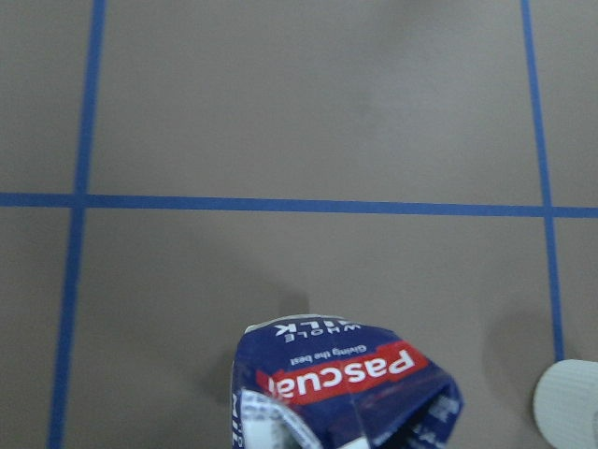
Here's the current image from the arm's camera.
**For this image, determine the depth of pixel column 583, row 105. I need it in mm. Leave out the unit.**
427

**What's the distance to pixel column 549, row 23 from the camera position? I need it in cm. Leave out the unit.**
43

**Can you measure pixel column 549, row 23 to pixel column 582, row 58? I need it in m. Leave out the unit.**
0.05

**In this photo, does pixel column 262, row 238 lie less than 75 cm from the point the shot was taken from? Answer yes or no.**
yes

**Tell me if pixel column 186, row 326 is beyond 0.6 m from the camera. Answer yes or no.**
no

